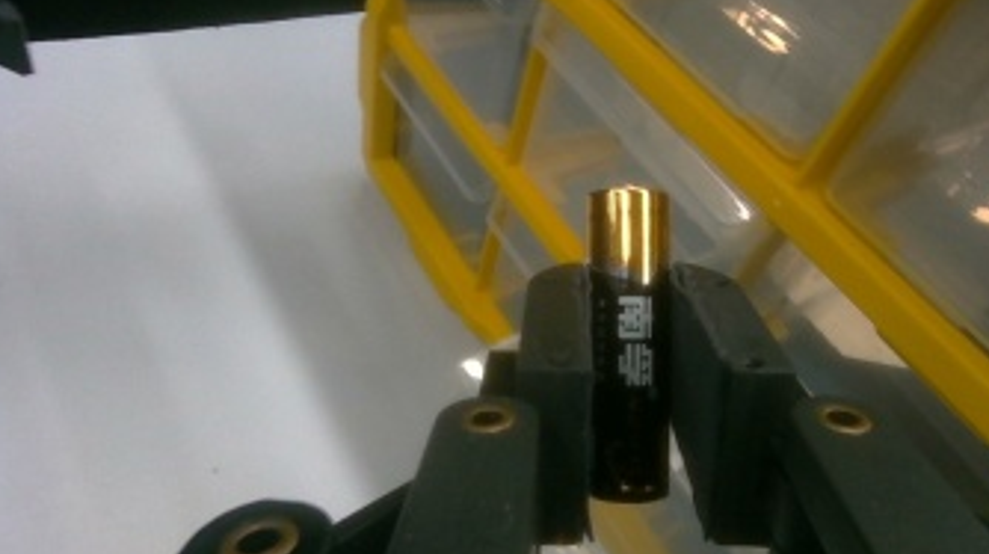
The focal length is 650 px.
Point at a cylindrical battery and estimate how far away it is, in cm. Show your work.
Location: (626, 208)
Edges: (629, 188), (629, 502)
Span in pixels = 502 − 188 = 314 px
Real span ≈ 5.2 cm
Distance = focal length × real span / span in pixels = 650 × 5.2 / 314 = 10.8 cm
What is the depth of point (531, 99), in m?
0.270
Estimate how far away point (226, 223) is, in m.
0.380
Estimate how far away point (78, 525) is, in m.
0.265
